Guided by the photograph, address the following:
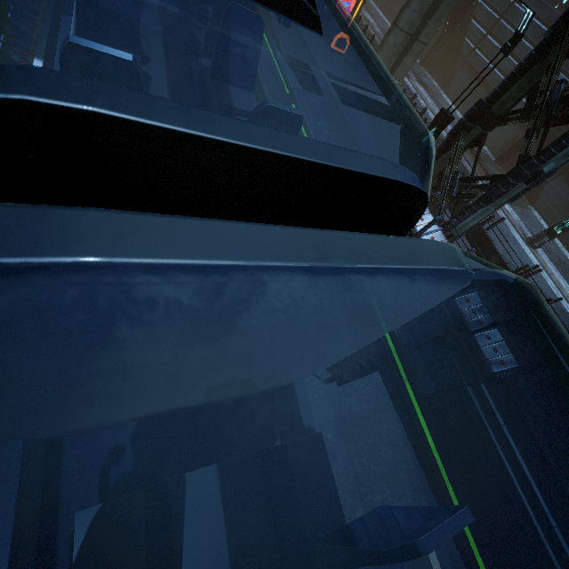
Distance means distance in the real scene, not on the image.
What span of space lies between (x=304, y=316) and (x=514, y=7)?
99.9 feet

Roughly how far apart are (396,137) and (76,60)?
15766 millimetres

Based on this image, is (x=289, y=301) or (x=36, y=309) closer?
(x=36, y=309)

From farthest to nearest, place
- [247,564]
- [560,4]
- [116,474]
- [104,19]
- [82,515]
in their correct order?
[560,4]
[116,474]
[104,19]
[247,564]
[82,515]

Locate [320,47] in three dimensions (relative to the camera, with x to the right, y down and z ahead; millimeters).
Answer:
(2033, -13377, 16062)

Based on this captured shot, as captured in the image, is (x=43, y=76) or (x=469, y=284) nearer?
(x=43, y=76)

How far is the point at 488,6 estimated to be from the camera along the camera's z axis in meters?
20.9

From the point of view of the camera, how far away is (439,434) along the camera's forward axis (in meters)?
6.35

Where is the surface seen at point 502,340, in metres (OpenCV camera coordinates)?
(6.36, 1.64, 8.29)

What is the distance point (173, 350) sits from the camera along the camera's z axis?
1.17m

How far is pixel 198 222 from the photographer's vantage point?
27.2 inches

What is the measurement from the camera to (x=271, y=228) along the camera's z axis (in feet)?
2.58

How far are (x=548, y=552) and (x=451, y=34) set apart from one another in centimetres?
3207

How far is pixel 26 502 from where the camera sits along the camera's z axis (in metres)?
2.25

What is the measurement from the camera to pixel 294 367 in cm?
243

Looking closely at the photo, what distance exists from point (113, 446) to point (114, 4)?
14.0 feet

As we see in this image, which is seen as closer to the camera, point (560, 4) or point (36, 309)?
point (36, 309)

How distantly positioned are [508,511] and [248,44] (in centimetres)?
820

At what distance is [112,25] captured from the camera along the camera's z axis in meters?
2.62

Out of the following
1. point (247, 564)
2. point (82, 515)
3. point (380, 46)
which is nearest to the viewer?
point (82, 515)

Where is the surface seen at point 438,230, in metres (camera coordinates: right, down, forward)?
(5.35, -1.87, 9.87)

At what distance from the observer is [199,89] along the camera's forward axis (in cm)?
370

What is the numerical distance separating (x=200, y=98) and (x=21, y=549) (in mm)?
4705
